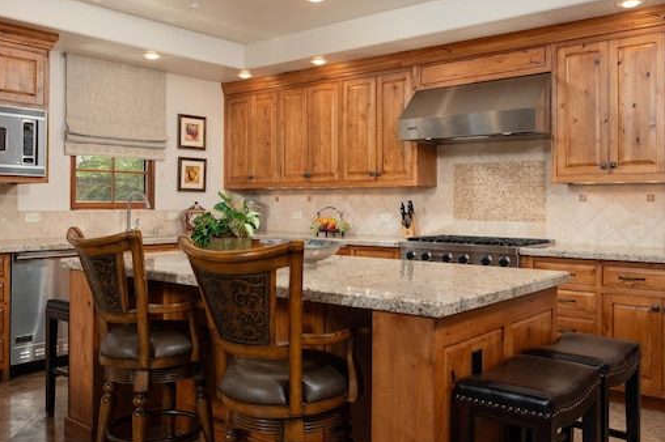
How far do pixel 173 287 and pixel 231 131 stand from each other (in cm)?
377

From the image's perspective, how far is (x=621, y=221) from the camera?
4.43 meters

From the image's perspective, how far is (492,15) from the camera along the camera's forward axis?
171 inches

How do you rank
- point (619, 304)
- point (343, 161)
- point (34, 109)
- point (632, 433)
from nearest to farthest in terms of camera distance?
point (632, 433) → point (619, 304) → point (34, 109) → point (343, 161)

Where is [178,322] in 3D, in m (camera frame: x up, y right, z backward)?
(-0.47, -0.72, -2.89)

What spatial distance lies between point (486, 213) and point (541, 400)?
11.3 feet

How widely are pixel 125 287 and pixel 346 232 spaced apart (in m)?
3.58

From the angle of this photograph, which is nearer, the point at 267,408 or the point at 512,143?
the point at 267,408

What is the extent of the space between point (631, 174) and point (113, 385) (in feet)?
11.1

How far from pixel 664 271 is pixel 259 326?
2801mm

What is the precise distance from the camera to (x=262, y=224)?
6.92 metres

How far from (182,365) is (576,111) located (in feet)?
10.5

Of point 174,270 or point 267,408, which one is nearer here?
point 267,408

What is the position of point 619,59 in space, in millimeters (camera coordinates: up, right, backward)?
(1089, 1935, -4144)

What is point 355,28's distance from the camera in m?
5.13

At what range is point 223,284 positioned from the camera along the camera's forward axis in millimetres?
1987

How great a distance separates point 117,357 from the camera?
2.67 meters

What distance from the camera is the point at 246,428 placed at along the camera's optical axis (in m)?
2.10

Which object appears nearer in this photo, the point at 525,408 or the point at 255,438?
the point at 525,408

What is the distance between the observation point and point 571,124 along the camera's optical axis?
171 inches

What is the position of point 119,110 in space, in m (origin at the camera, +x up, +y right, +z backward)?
(1.02, -1.96, -5.67)

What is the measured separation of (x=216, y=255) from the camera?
6.33 ft

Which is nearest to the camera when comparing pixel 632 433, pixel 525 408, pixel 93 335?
pixel 525 408
